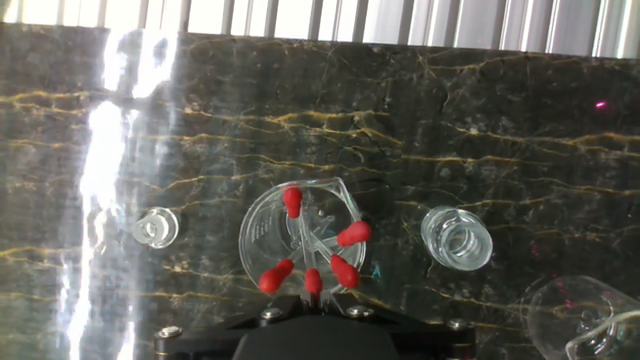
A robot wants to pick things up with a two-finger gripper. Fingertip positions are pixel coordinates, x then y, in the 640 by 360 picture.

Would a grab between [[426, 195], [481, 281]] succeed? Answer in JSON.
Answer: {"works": true}

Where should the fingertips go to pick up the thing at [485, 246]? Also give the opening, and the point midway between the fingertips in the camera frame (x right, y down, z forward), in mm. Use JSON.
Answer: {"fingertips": [[426, 268], [481, 203]], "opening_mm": 66, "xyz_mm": [102, 47, 353]}

